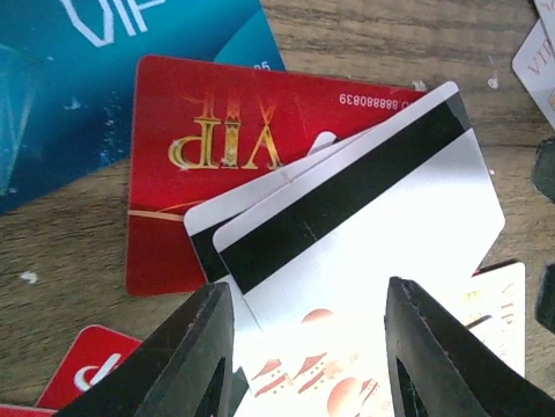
### To have a horizontal scan of the image reach the blue VIP card located at x=73, y=35 only after the red VIP card located at x=200, y=152, should it begin at the right or left edge?
right

### Nudge the blue VIP card located at x=73, y=35 a little rightward in the picture: are the red VIP card located at x=200, y=152 and the blue VIP card located at x=73, y=35 then further apart or closer together?
closer together

### To drag a selection box from the center of the blue VIP card located at x=73, y=35 to the center of the red VIP card located at x=200, y=152 in top-origin pixel coordinates, would the y displacement be negative or positive?
positive

